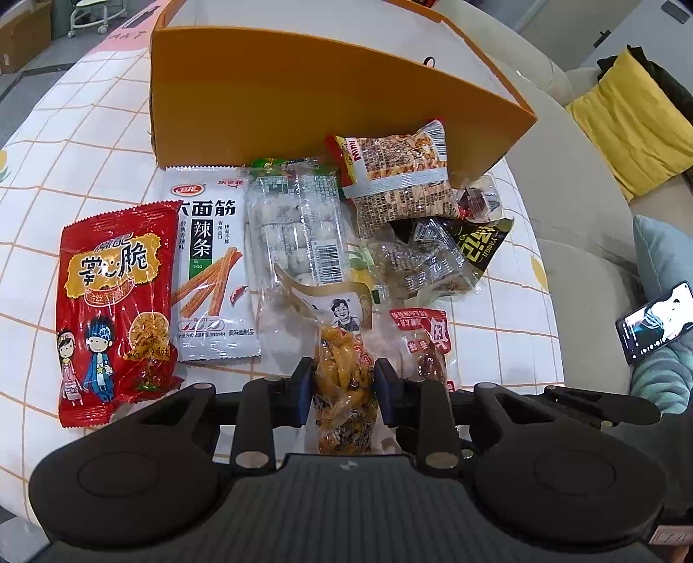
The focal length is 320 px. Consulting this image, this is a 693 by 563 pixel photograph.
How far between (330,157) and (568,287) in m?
0.34

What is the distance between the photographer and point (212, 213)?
7.42 inches

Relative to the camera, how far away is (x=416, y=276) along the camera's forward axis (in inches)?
7.83

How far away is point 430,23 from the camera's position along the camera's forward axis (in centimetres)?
29.1

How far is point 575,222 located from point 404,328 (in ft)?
1.45

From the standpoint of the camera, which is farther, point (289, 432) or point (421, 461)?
point (289, 432)

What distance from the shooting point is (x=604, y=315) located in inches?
13.89

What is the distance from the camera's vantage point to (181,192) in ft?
0.61

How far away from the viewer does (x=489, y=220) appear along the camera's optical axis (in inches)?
9.79

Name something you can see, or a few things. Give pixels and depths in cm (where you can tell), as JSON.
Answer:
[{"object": "orange cardboard box", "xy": [302, 87], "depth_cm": 16.3}, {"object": "phone", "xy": [653, 320]}, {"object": "peanut bag", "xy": [399, 182], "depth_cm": 19.0}, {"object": "white spicy-strip pack", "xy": [210, 272], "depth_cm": 17.4}]

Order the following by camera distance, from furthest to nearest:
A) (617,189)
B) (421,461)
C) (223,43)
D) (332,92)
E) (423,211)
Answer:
(617,189) > (423,211) > (332,92) > (223,43) > (421,461)

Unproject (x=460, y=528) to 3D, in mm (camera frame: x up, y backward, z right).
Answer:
(-40, -41, 19)

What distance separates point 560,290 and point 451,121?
0.848ft

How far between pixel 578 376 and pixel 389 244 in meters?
0.28

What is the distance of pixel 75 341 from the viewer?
0.12 metres

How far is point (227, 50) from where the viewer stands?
0.414 feet

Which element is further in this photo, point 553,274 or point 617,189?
point 617,189

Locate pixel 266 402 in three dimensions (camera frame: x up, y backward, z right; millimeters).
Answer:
(-32, -85, -23)
